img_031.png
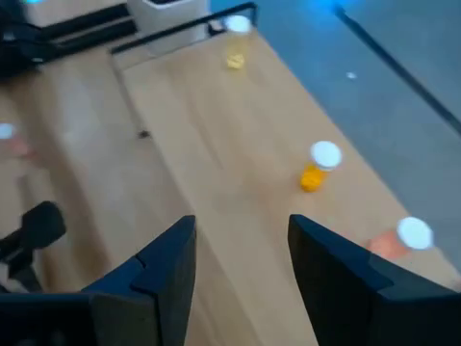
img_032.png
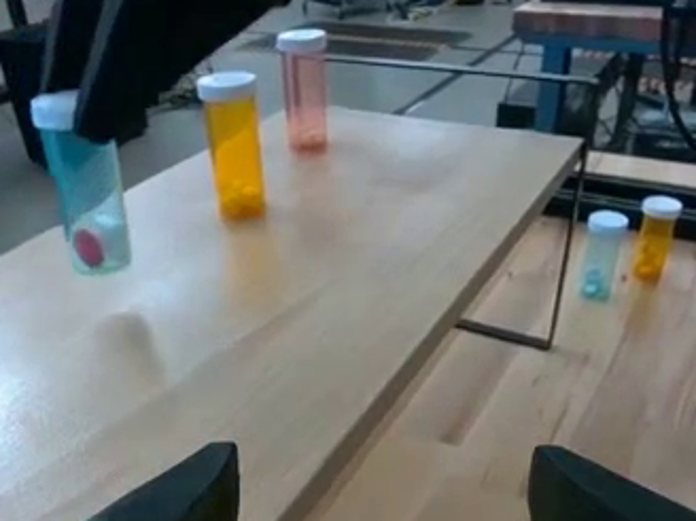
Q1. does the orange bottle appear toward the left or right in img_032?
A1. left

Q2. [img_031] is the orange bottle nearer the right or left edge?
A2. right

